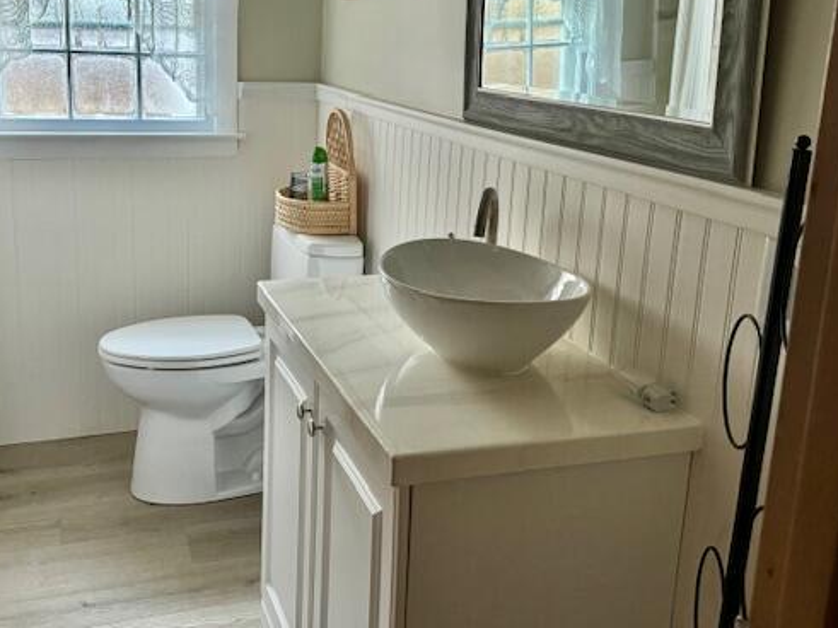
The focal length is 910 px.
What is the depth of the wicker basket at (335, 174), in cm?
275.8
